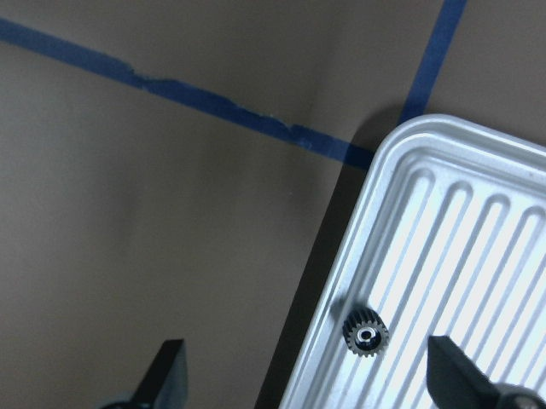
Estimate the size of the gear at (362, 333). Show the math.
Physical span ≈ 2.0 cm
Edges: (347, 344), (381, 321)
Apparent span = √((381 − 347)² + (344 − 321)²) = 41 px
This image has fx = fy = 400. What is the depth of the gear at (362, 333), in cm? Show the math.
Distance = focal length × physical span ÷ apparent span = 400 × 2.0 ÷ 41 = 19.5 cm
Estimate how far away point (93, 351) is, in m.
0.21
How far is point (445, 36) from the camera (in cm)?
18.2
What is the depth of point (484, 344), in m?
0.21
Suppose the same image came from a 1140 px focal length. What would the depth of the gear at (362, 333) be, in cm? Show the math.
Distance = focal length × physical span ÷ apparent span = 1140 × 2.0 ÷ 41 = 55.6 cm
